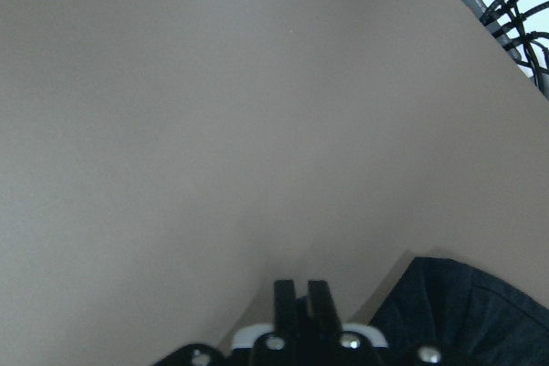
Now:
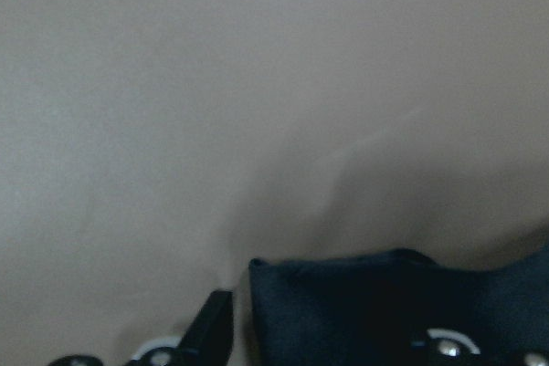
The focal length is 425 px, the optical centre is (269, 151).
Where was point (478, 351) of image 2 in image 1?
on the gripper
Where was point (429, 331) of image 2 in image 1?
on the gripper
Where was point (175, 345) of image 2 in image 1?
on the gripper
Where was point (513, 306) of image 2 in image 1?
out of view
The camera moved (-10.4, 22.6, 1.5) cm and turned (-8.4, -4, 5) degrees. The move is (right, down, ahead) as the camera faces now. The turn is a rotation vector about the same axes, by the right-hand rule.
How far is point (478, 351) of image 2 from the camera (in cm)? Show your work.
Match in image 1: it moves with the camera, so can't triangulate
Depth by eye: about 10.7 cm
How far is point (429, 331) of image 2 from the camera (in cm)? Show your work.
Match in image 1: it moves with the camera, so can't triangulate
Depth by eye: about 11.3 cm
